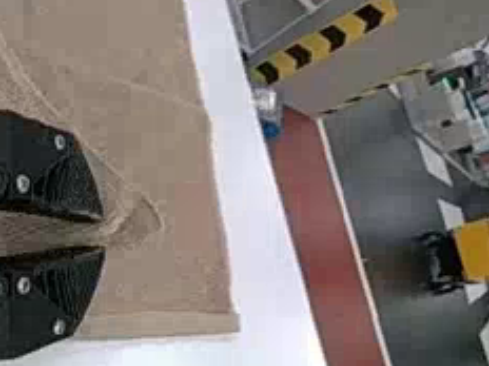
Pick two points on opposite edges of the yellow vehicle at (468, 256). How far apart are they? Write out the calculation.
Actual span ≈ 51.2 cm
Edge pixels: (462, 228), (474, 281)
Apparent span = sqrt((474 - 462)^2 + (281 - 228)^2) = 54 px
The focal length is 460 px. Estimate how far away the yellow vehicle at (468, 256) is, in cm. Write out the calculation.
Distance from the camera = focal length * actual span / apparent span = 460 * 51.2 / 54 = 436.1 cm
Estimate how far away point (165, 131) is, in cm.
36.4
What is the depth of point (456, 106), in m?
7.586
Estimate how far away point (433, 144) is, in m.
7.322
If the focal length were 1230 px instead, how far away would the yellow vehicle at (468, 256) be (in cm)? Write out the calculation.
Distance from the camera = focal length * actual span / apparent span = 1230 * 51.2 / 54 = 1166.2 cm
